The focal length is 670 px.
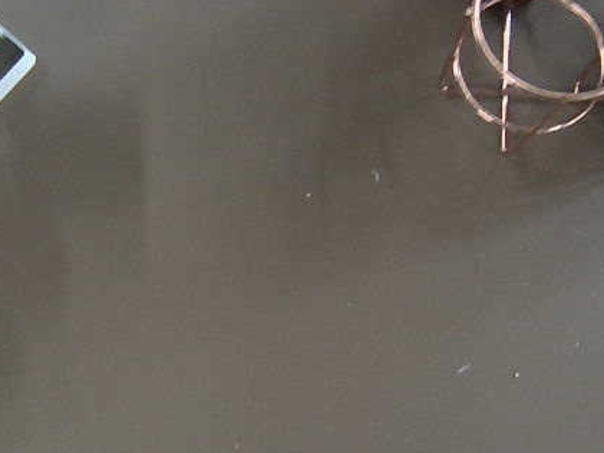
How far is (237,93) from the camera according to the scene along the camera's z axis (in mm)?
451

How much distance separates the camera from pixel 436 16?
0.45 metres

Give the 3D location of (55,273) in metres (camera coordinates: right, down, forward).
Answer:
(-0.163, 0.031, 0.440)

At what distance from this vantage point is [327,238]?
43.5 centimetres

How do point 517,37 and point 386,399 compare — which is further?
point 517,37

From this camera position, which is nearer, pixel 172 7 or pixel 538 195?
pixel 538 195

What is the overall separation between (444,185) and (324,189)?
0.08 metres

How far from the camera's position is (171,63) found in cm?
45.6

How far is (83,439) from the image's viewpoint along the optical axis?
1.393ft

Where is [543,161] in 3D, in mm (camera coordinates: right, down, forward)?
(157, -42, 436)

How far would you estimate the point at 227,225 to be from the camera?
43.9cm

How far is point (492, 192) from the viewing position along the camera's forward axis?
1.425ft

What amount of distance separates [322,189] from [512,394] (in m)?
0.18

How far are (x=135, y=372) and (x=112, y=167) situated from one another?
0.14 meters

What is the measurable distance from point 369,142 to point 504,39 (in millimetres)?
113

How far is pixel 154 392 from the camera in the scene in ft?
1.40

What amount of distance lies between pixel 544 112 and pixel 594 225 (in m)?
0.08

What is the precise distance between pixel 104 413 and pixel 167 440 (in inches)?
1.76

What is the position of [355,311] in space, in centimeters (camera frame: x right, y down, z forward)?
(3.4, 5.5, 42.8)

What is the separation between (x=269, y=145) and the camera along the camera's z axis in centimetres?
44.5
